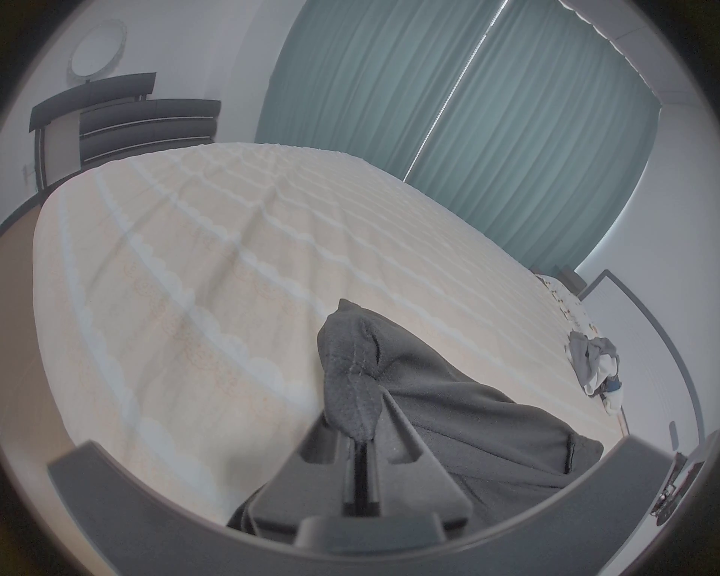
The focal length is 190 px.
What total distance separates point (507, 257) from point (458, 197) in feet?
2.148

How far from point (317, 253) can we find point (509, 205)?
5.481 ft

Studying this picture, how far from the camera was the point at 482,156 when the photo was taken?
1.109 meters

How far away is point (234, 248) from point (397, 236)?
0.281m

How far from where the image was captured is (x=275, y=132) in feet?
5.018

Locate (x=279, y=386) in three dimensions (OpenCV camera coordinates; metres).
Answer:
(-0.052, 0.064, 0.113)

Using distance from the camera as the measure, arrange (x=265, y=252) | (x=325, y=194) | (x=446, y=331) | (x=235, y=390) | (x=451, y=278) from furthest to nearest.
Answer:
(x=325, y=194)
(x=451, y=278)
(x=446, y=331)
(x=265, y=252)
(x=235, y=390)

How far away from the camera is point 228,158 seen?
13.02 inches

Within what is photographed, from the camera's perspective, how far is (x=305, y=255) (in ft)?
0.700

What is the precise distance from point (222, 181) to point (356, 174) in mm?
531

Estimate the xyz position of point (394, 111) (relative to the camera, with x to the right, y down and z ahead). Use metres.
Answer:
(0.266, -1.344, 1.153)

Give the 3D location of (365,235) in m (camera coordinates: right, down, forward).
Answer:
(0.010, -0.085, 0.309)

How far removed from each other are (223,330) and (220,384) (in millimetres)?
39

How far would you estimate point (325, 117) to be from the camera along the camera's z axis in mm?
1330

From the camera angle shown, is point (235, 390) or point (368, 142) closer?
point (235, 390)

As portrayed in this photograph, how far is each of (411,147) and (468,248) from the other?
117.3 centimetres

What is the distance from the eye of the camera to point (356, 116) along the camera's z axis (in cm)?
125.7

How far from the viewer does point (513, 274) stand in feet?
2.280

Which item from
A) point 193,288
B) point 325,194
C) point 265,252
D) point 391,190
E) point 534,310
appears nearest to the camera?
point 193,288

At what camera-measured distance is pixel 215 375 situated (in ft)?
0.322

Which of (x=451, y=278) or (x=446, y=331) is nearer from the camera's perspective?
(x=446, y=331)

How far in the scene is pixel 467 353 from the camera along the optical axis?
0.697ft

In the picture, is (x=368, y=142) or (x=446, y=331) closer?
(x=446, y=331)
